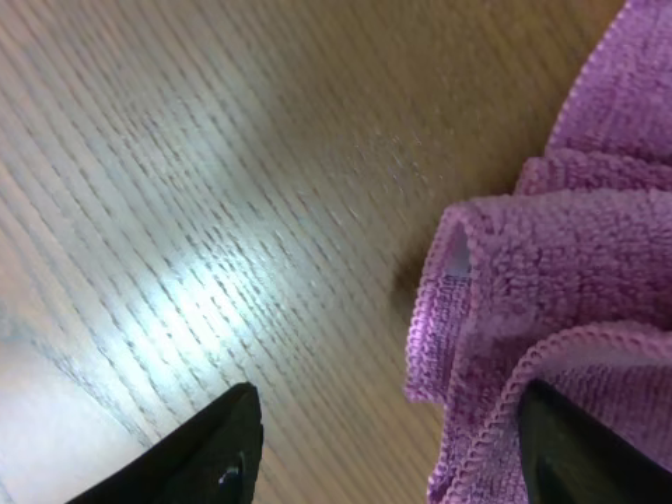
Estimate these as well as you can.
(1) What is the lateral distance, with direction, from the gripper tips to the purple cloth located at column 629, row 282? A rough figure will do.
Solution: Roughly 5 cm right.
(2) What distance is the purple cloth located at column 629, row 282 from the camera at? A rough figure will do.
Solution: Estimated at 9 cm.
